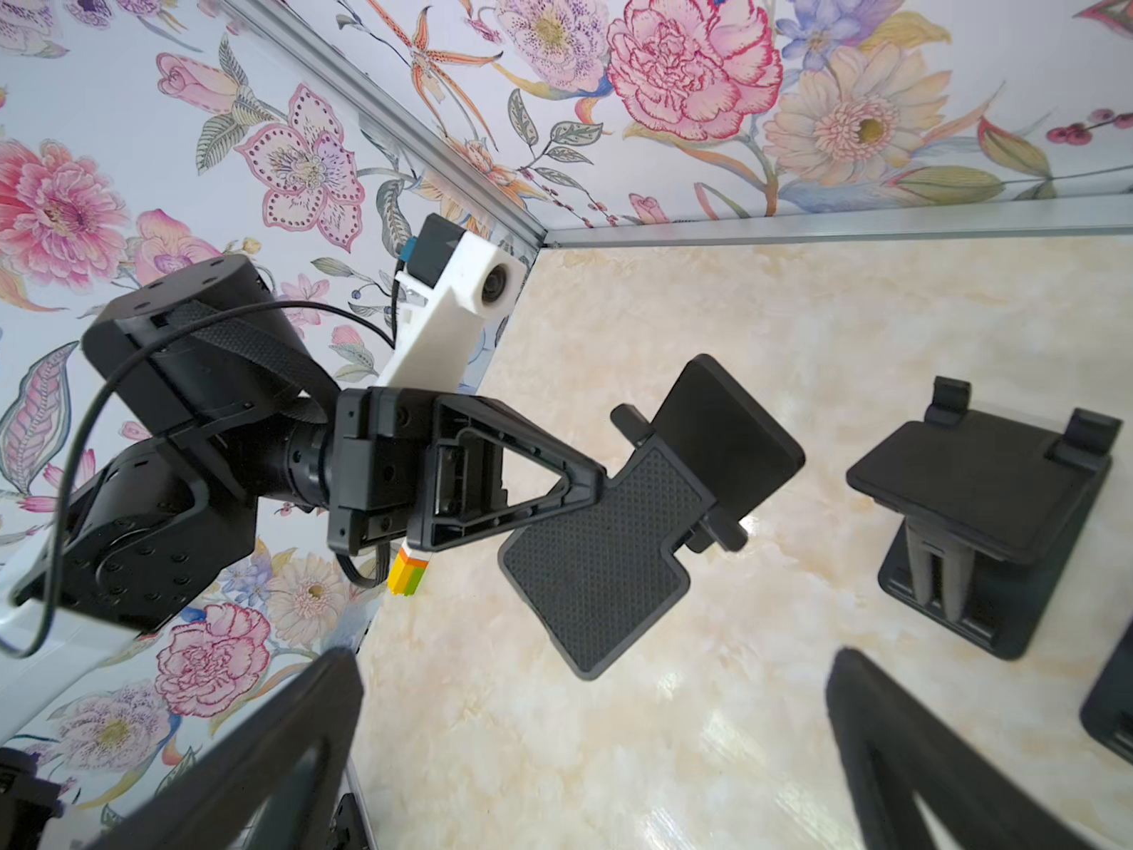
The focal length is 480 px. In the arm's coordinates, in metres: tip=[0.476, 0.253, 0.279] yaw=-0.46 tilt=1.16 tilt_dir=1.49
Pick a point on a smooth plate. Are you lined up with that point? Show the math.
Smooth plate: pixel (727, 437)
Going straight down, the gripper lands at: (911, 714)
Error right in the image ≈ -0.016 m
Error up in the image ≈ 0.104 m
Image right, in the arm's axes = (cos(yaw), sin(yaw)) = (cos(-0.46), sin(-0.46)) = (0.896, -0.444)
Image up, in the arm's axes = (-sin(yaw), cos(yaw)) = (0.444, 0.896)
Move = error right × image right + error up × image up = -0.016 × (0.896, -0.444) + 0.104 × (0.444, 0.896) = (0.032, 0.100) m
Goal = tip + move = (0.476, 0.253) + (0.032, 0.100) = (0.508, 0.353) m
Distance to move = √(0.032² + 0.100²) = 0.105 m
Lined up (within 0.02 m)? 0.105 ≥ 0.02, so no
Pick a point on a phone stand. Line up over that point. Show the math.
Phone stand: pixel (667, 510)
Going straight down, the gripper lands at: (911, 714)
Error right in the image ≈ -0.027 m
Error up in the image ≈ 0.060 m
Image right, in the arm's axes = (cos(yaw), sin(yaw)) = (cos(-0.46), sin(-0.46)) = (0.896, -0.444)
Image up, in the arm's axes = (-sin(yaw), cos(yaw)) = (0.444, 0.896)
Move = error right × image right + error up × image up = -0.027 × (0.896, -0.444) + 0.060 × (0.444, 0.896) = (0.002, 0.066) m
Goal = tip + move = (0.476, 0.253) + (0.002, 0.066) = (0.478, 0.319) m
Distance to move = √(0.002² + 0.066²) = 0.066 m
Already lined up (within 0.02 m)? 0.066 ≥ 0.02, so no
